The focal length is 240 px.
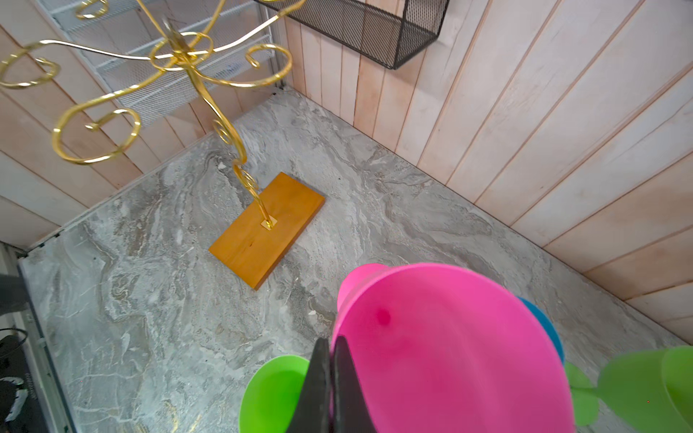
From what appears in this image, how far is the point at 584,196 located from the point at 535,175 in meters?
0.07

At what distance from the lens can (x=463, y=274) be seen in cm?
10.2

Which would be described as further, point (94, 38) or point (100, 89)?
point (100, 89)

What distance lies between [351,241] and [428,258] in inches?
5.73

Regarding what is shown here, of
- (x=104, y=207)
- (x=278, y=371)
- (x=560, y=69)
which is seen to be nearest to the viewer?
(x=278, y=371)

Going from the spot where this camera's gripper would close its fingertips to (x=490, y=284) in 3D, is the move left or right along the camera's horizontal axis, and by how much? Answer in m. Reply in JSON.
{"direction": "right", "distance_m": 0.066}

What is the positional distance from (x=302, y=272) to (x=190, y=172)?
0.36 meters

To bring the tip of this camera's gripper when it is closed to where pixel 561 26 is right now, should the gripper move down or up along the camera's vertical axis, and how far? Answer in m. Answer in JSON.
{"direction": "up", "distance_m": 0.265}

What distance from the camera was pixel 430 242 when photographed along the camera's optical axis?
466 mm

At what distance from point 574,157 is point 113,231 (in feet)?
2.73

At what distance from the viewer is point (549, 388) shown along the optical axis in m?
0.09

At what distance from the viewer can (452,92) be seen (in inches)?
16.96

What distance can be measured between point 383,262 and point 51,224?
742mm

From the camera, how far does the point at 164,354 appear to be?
1.266 ft

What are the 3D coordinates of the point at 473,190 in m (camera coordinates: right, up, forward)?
(0.306, 0.045, 0.514)

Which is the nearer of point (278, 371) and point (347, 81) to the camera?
point (278, 371)

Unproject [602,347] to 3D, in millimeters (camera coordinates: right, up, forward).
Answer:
(425, -196, 375)

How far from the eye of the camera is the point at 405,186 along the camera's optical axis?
53.2cm

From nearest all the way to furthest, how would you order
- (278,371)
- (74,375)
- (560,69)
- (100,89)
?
(278,371) → (560,69) → (74,375) → (100,89)

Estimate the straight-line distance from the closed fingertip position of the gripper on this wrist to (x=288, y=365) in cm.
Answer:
17.8

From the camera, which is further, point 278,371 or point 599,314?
point 599,314

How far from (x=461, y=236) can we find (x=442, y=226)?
0.129 feet

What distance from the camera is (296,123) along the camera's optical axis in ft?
2.10

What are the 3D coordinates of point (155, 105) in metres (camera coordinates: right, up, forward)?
(-0.316, 0.184, 0.440)

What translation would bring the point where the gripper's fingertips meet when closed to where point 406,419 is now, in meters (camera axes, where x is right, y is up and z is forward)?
(0.037, -0.041, 0.019)

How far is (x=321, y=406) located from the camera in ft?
0.20

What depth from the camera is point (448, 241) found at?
466 millimetres
